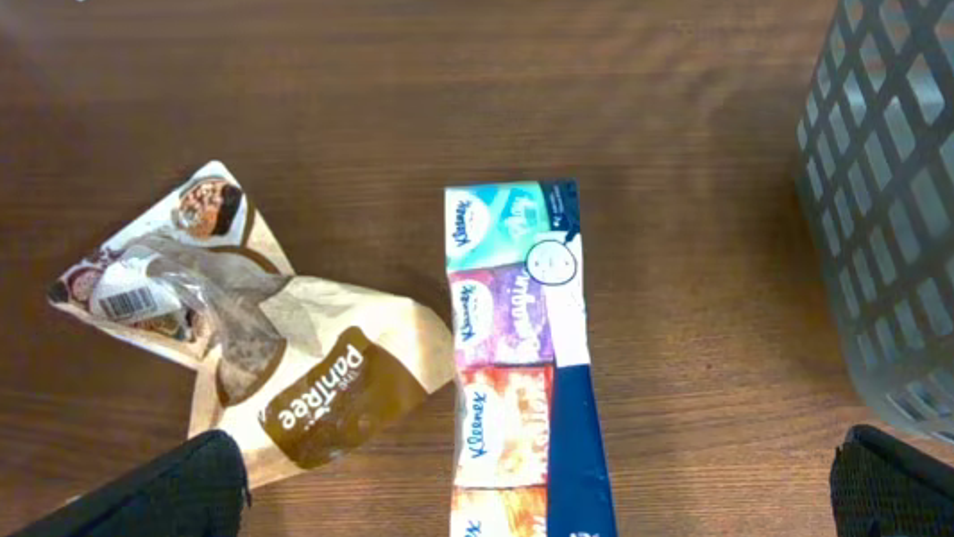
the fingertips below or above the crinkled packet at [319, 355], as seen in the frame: below
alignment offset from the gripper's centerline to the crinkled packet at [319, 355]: left: 5 inches and down: 4 inches
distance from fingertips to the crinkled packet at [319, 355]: 9 inches
